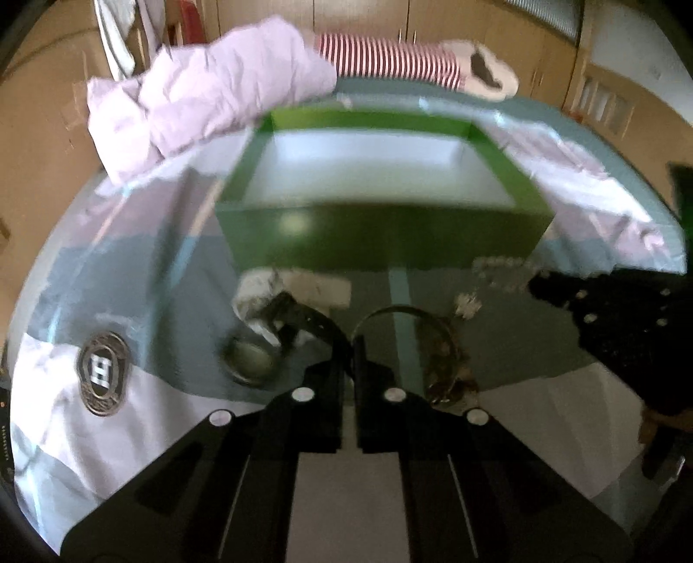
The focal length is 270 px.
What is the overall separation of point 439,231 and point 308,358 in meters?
0.131

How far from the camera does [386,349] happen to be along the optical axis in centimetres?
18.0

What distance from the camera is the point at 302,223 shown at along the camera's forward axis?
0.582 ft

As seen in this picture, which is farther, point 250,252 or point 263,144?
point 263,144

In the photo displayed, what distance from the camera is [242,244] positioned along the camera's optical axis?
7.51 inches

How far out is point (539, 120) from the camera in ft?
2.076

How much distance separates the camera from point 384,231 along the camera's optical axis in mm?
186

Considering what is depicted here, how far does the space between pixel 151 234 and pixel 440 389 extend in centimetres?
32.0

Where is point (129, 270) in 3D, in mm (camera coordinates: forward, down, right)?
(213, -5, -230)

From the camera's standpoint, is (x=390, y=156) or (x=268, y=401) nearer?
(x=268, y=401)

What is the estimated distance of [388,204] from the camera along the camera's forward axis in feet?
0.545

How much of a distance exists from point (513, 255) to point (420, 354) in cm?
13.0

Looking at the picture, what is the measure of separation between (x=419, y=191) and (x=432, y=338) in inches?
7.16

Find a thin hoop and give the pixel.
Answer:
[402,312]

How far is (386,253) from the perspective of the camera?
0.207m

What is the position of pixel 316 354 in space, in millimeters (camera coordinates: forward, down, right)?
(177, 55, -21)

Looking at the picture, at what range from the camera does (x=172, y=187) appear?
294 mm

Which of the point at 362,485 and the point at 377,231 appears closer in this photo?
the point at 362,485
